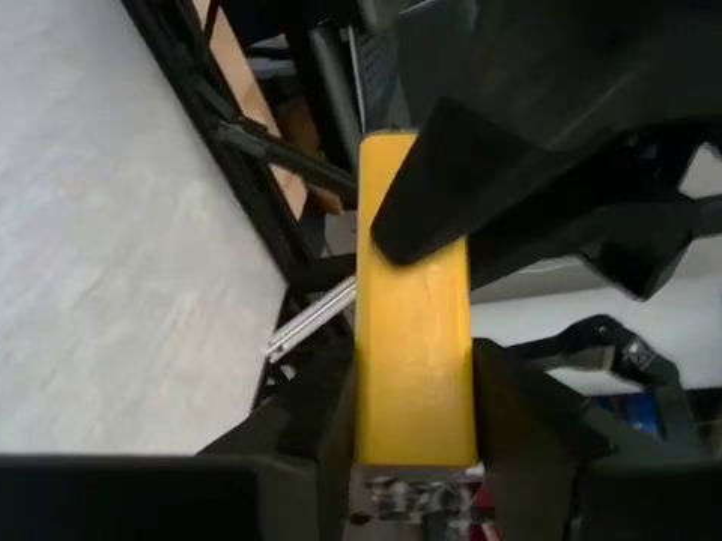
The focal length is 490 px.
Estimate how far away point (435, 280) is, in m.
0.109
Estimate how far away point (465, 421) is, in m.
0.097
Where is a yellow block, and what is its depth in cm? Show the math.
Position in the image: (415, 385)
Endpoints: (357, 299), (468, 299)
Size in the image = 468 - 357 = 111 px
Actual size ≈ 2.4 cm
Distance = focal length × actual size / size in the image = 490 × 2.4 / 111 = 10.6 cm
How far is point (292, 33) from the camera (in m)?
0.759
